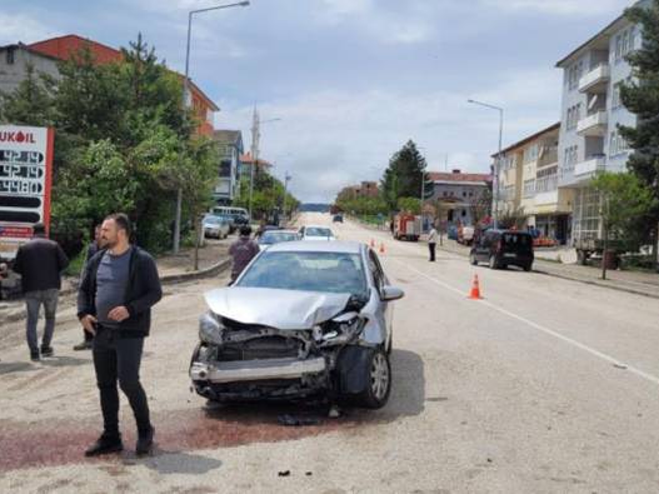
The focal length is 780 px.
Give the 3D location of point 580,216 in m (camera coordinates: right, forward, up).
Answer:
(18.18, 57.27, 2.17)

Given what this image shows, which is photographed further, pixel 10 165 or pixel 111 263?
pixel 10 165

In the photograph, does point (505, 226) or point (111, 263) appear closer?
point (111, 263)

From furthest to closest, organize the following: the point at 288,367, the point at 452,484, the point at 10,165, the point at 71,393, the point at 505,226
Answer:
the point at 505,226 > the point at 10,165 > the point at 71,393 > the point at 288,367 > the point at 452,484

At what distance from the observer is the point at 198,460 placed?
5500mm

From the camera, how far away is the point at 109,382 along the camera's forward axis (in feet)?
18.4

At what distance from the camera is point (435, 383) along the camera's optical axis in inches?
332

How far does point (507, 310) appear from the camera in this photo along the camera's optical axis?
53.9 feet

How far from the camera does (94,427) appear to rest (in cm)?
636

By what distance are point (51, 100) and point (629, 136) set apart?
26.9 m

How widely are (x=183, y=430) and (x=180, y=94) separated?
31317mm

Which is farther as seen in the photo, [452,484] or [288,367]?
[288,367]

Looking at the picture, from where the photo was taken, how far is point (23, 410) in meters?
6.92

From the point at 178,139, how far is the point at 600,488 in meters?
29.5

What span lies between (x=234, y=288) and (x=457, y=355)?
154 inches

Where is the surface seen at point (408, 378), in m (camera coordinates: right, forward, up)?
(0.87, 8.66, -1.45)

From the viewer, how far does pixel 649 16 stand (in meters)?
37.9

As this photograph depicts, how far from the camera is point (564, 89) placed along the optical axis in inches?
2450

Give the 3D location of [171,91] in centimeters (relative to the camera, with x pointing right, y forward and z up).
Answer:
(-714, 3504, 703)

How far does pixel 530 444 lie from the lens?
6.13 meters

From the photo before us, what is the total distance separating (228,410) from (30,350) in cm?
391

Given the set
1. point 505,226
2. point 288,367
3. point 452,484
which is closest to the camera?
point 452,484

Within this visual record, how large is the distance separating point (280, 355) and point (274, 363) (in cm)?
10
